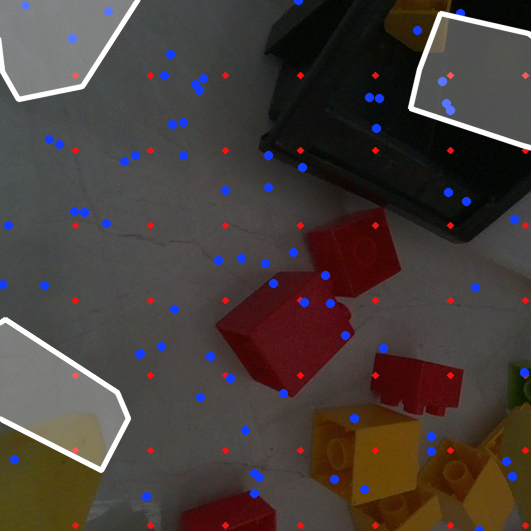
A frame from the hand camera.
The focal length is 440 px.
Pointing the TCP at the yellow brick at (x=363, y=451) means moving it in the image down.
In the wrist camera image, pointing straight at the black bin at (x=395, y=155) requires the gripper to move up.
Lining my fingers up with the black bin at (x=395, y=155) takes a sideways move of four centimetres right.
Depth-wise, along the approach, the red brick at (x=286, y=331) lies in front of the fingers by seven centimetres.
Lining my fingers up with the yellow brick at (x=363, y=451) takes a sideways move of three centimetres right.
